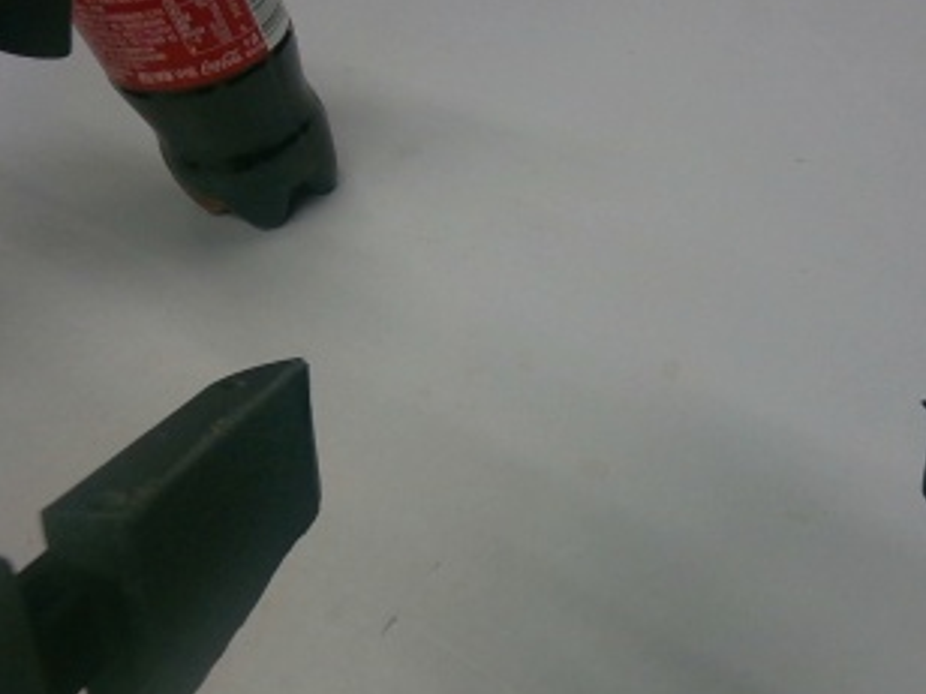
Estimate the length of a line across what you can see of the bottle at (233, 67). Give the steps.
True size ~ 5.4 cm
Edge pixels: (152, 121), (290, 30)
Size in the image = sqrt((290 - 152)**2 + (121 - 30)**2) = 165 px
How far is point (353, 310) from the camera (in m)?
0.23
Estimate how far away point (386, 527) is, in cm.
18.5
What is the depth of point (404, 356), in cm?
21.9
